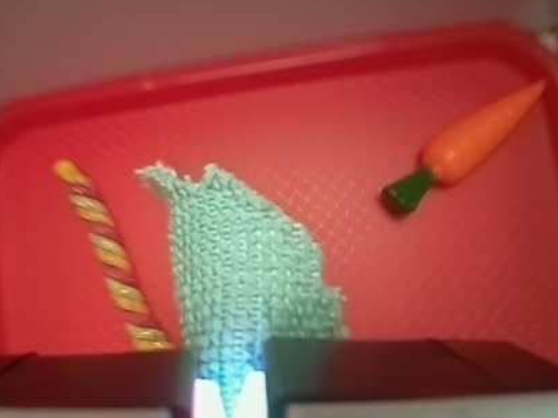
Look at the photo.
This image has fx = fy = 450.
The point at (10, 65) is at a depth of 259 millimeters.
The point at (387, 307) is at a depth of 292 millimeters.
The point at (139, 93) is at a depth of 299 millimeters.
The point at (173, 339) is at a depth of 288 millimeters.
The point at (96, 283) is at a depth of 294 millimeters.
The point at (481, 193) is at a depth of 300 millimeters.
